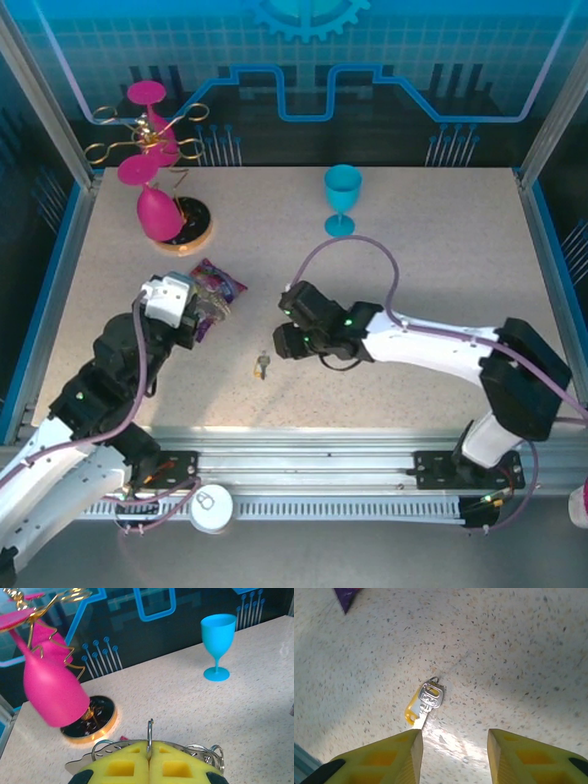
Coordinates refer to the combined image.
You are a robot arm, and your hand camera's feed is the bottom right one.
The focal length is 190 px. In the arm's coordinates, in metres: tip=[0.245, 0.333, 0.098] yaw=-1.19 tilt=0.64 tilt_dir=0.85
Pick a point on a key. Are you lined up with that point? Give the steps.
Key: pixel (427, 699)
Spot straight below the gripper: (484, 714)
Error right in the image ≈ -0.054 m
Error up in the image ≈ 0.013 m
Image right, in the arm's axes = (cos(yaw), sin(yaw)) = (cos(-1.19), sin(-1.19)) = (0.372, -0.928)
Image up, in the arm's axes = (-sin(yaw), cos(yaw)) = (0.928, 0.372)
Move = error right · image right + error up · image up = -0.054 · (0.372, -0.928) + 0.013 · (0.928, 0.372) = (-0.008, 0.055) m
Target = tip + move = (0.245, 0.333) + (-0.008, 0.055) = (0.237, 0.388) m
Distance to move = √((-0.008)² + 0.055²) = 0.056 m
Lined up (within 0.02 m)? 0.056 ≥ 0.02, so no
